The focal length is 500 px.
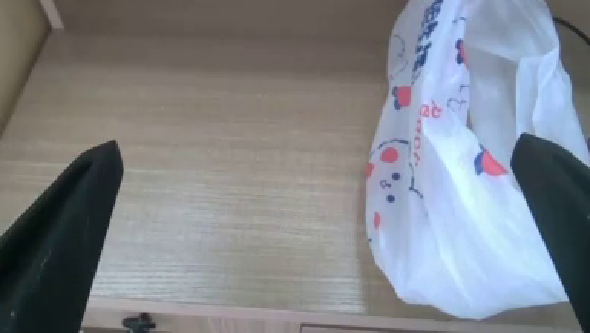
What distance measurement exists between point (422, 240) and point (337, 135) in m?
0.166

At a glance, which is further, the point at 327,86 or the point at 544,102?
the point at 327,86

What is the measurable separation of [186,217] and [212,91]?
0.149 m

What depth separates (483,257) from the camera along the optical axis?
1.108ft

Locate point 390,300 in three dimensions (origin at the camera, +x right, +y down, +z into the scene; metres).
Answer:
(0.074, 0.107, 0.412)

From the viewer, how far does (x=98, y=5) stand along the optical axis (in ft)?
1.958

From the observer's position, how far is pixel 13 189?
448mm

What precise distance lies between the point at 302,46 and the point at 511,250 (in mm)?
330

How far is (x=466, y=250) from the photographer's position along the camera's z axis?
340 mm

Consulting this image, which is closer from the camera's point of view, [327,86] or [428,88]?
[428,88]

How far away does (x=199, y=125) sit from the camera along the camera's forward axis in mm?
500

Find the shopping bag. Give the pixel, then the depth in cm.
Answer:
[468,152], 33.3 cm

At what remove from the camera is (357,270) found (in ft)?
1.387

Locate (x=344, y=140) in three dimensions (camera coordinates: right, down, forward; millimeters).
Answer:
(45, -24, 500)

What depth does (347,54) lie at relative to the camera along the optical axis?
56.9 cm

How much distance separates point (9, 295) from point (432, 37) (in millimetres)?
389

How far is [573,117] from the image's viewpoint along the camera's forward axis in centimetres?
45.2
